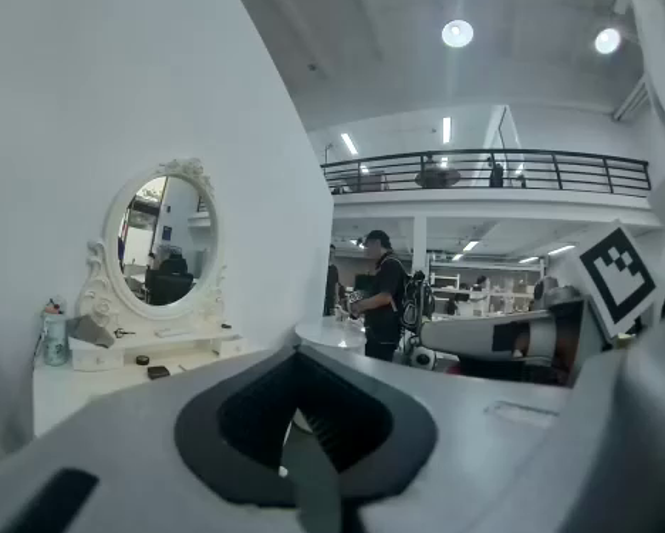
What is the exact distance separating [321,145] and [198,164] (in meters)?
5.096

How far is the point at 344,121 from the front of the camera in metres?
4.499

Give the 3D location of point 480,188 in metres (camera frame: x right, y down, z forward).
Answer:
(2.594, -1.259, 3.296)

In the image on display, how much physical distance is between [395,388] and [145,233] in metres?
0.985

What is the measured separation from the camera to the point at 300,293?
1861mm

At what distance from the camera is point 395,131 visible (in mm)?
4530

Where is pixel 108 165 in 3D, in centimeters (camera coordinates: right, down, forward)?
(-76.3, -34.1, 44.4)

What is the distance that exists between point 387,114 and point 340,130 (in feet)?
3.870

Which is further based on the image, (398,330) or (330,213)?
(330,213)

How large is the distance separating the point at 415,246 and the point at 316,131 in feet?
11.994

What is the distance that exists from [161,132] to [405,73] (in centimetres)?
485.3

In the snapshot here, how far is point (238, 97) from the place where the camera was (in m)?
0.942

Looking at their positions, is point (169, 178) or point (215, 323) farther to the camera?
point (215, 323)

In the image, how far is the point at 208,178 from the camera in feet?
2.762

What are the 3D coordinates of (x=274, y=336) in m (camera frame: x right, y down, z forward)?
(-0.421, 0.536, 1.558)

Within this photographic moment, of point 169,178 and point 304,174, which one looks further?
point 304,174

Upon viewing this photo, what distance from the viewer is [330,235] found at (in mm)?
2425

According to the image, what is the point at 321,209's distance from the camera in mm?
2167

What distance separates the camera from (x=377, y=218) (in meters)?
4.169

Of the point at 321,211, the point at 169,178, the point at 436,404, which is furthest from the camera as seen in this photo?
the point at 321,211

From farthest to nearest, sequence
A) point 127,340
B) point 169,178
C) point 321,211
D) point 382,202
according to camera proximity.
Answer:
point 382,202 > point 321,211 > point 169,178 > point 127,340

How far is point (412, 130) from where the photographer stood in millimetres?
4422

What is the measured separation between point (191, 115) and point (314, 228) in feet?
4.742
